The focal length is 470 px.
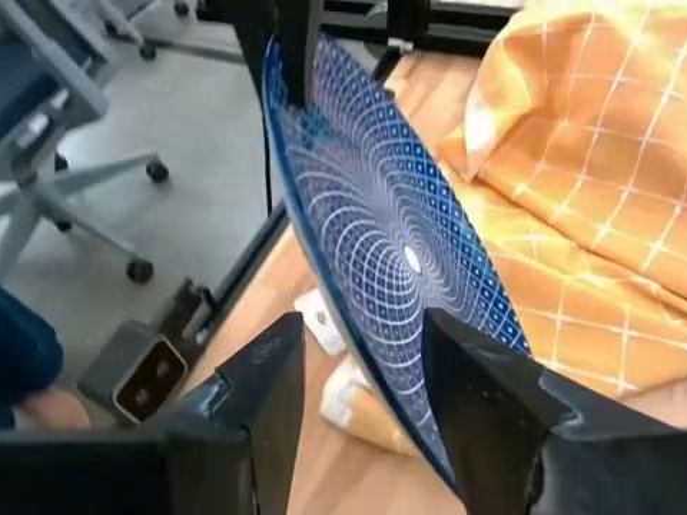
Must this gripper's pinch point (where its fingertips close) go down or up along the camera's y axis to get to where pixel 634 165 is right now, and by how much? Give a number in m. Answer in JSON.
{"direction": "up", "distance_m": 0.077}

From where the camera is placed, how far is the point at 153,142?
1.53 meters

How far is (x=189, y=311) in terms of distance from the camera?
280 mm

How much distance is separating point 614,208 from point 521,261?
0.233ft

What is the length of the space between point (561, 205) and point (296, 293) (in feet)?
0.62

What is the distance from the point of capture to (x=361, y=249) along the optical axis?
155 mm

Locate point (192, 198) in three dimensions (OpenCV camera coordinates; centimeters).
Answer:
(-45.4, -17.8, 136.8)

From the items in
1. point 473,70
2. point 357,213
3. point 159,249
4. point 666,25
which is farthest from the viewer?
point 159,249

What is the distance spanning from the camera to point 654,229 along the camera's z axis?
0.952 feet

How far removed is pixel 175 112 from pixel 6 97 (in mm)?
825

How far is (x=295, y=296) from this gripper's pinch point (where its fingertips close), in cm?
20.2

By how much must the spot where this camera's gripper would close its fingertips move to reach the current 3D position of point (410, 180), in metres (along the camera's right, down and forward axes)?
(0.024, -0.051, 0.091)

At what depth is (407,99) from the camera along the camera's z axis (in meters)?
0.43

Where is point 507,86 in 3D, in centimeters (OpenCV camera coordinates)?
(11.8, -12.4, 34.3)

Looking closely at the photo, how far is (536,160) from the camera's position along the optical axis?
34.2cm

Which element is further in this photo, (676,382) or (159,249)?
(159,249)

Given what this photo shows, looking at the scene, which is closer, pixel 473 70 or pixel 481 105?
pixel 481 105

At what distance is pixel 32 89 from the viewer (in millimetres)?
853

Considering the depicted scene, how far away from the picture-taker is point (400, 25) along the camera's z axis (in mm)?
479

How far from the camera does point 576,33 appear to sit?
329 mm

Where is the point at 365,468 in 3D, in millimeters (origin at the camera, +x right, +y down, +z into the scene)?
(11, 109, 241)

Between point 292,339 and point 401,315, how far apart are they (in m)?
0.07

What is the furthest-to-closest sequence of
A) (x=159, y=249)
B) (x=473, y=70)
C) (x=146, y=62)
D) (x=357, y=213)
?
(x=146, y=62) > (x=159, y=249) > (x=473, y=70) > (x=357, y=213)

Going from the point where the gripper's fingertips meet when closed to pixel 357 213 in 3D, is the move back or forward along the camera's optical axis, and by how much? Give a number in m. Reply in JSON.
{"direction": "forward", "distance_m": 0.052}

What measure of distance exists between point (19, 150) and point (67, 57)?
8.26 inches

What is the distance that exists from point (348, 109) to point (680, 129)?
0.24 metres

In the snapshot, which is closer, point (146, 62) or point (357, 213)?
point (357, 213)
